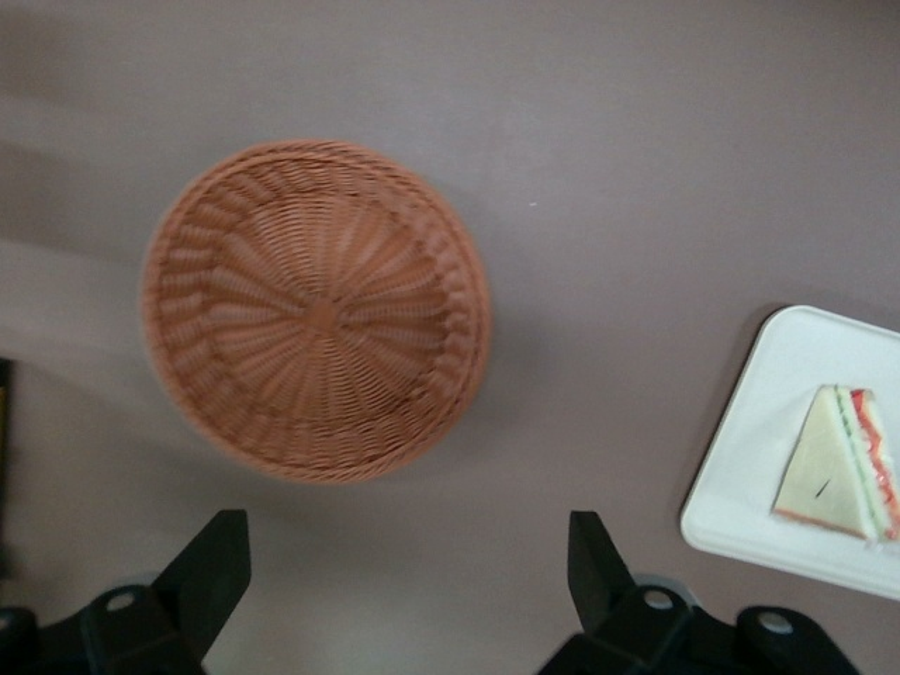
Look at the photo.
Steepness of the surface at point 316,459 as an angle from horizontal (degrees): 57°
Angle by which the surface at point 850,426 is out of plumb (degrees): 40°
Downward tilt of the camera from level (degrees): 77°
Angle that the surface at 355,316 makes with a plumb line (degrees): 89°
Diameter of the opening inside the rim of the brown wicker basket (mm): 274 mm
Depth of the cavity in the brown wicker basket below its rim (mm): 42 mm
